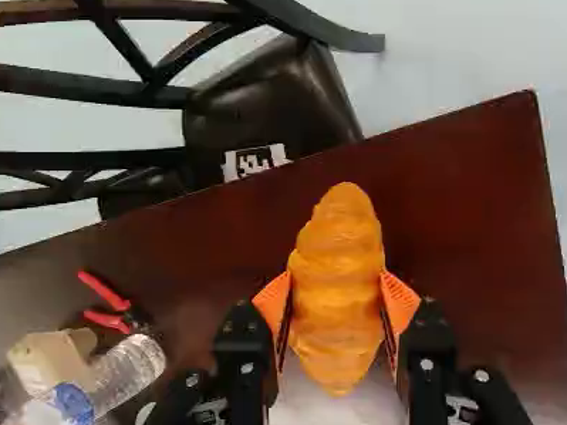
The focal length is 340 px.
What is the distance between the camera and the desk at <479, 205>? Somewhere near 0.195 m.
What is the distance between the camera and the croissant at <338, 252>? Somewhere near 0.170 m.
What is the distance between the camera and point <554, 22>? Somewhere near 0.637 m.
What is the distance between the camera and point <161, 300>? Somewhere near 0.409 m.
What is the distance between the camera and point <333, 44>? Somewhere near 0.629 m.
